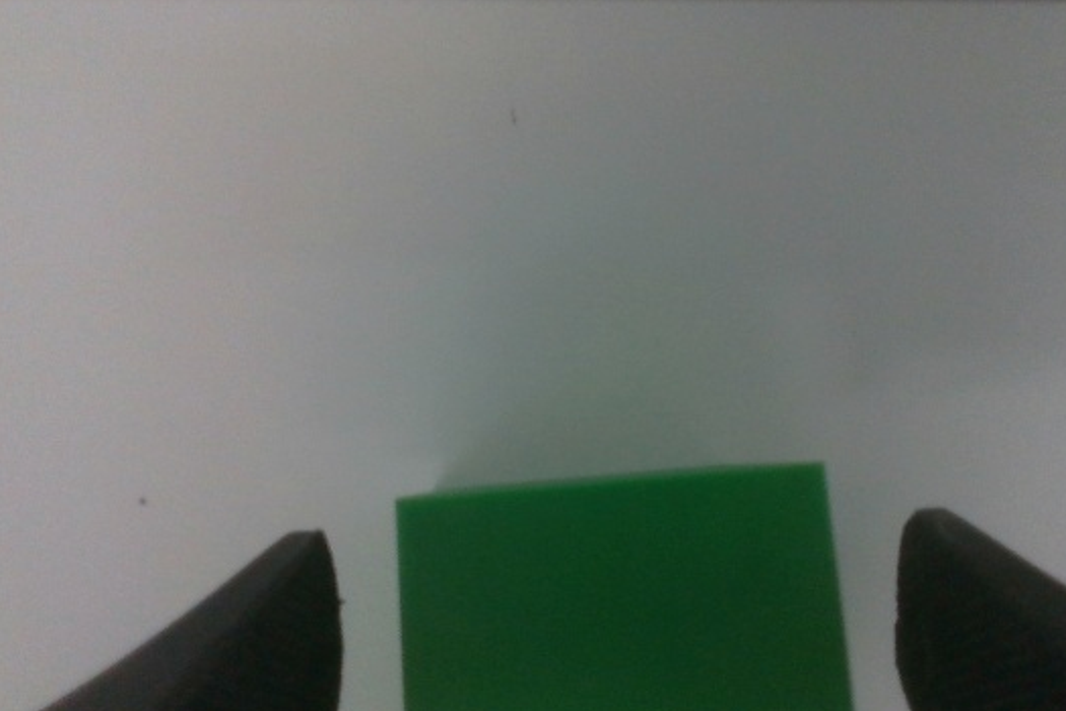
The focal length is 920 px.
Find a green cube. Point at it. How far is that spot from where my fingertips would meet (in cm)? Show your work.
Where the fingertips would meet: at (635, 583), depth: about 11.9 cm
Green cube: at (622, 600), depth: about 12.0 cm
Forward = object depth - fingertip depth = 12.0 - 11.9 = 0.1 cm
Right of the fingertips: about -0.2 cm
Down from the fingertips: about 0.3 cm
Distance = sqrt(forward^2 + right^2 + down^2) = sqrt(0.1^2 + (-0.2)^2 + 0.3^2) = 0.4 cm
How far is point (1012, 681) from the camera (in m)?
0.091
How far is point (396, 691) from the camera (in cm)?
16.0
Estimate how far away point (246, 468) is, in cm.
16.4
